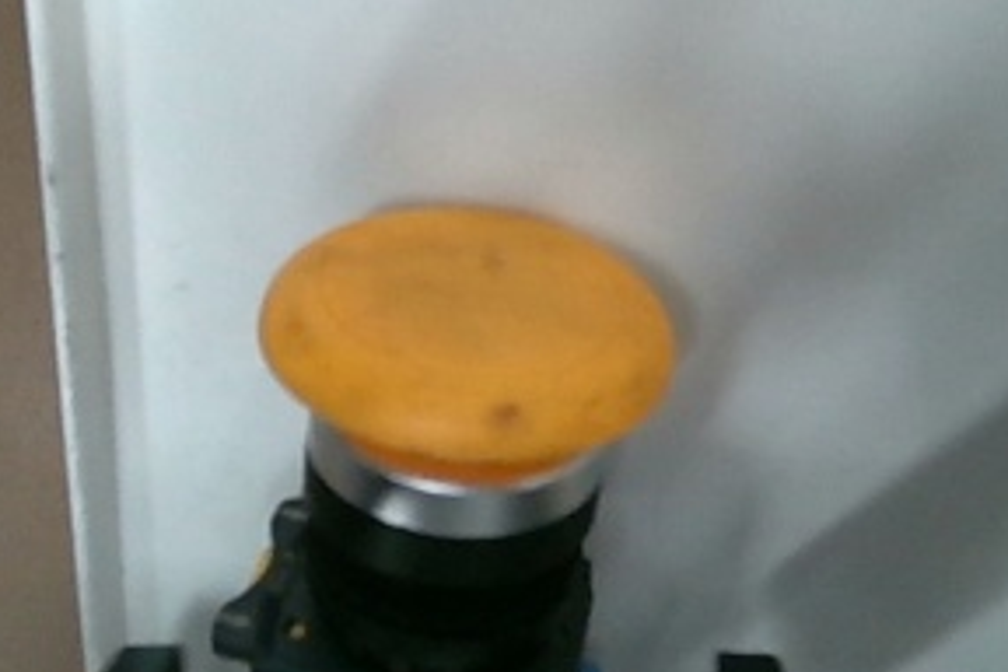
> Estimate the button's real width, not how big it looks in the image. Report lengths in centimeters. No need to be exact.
roughly 3cm
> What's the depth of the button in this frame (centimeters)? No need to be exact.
roughly 12cm
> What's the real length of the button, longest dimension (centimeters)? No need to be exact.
roughly 4cm
